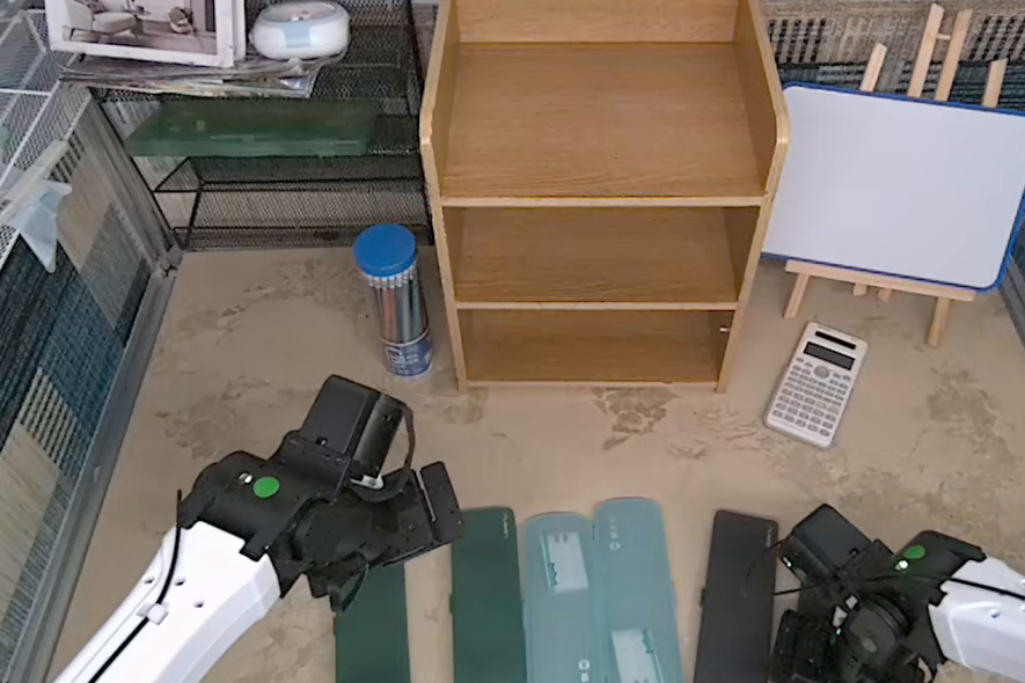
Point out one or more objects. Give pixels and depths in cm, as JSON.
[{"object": "green tray on rack", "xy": [178, 127], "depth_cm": 100.8}, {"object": "white calculator", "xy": [813, 397], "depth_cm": 104.2}, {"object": "white round device", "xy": [282, 30], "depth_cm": 87.8}, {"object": "black wire rack", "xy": [351, 158], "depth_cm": 95.9}, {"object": "blue lid cylindrical canister", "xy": [386, 255], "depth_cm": 93.8}, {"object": "whiteboard on wooden easel", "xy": [923, 192], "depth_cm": 101.1}]
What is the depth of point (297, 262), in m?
1.212
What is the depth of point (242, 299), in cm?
117.1
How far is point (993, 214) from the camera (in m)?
1.005
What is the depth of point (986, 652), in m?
0.574
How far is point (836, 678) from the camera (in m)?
0.747
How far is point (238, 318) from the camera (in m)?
1.153
